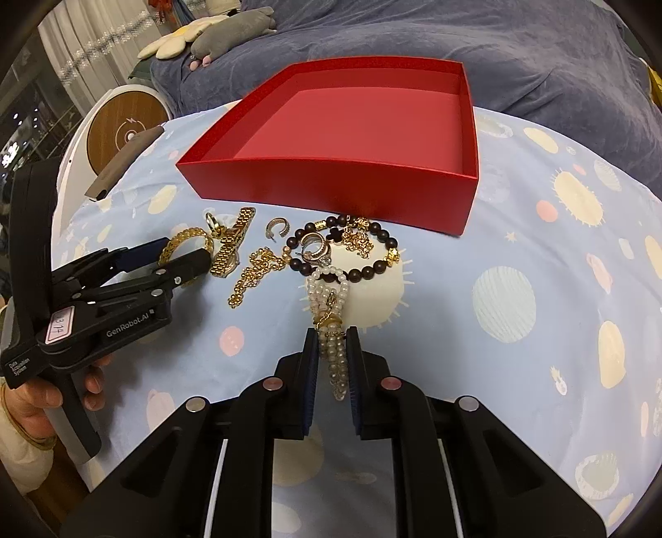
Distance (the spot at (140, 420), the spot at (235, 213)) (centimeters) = 19.2
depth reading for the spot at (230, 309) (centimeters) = 16.0
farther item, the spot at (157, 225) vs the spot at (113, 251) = spot at (157, 225)
